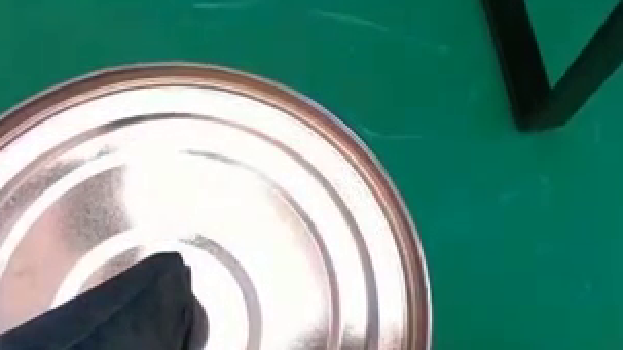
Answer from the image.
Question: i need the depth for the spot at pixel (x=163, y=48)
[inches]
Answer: The depth of the spot at pixel (x=163, y=48) is 6.3 in.

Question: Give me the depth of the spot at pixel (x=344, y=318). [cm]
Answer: The distance between the lens and the spot at pixel (x=344, y=318) is 11.0 cm.

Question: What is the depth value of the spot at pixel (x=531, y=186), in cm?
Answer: Seen from the camera, the spot at pixel (x=531, y=186) lies at a depth of 15.3 cm.

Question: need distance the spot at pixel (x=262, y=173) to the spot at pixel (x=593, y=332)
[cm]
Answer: From the spot at pixel (x=262, y=173) to the spot at pixel (x=593, y=332) it is 8.3 cm.

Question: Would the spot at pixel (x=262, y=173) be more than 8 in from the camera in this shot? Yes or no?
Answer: No

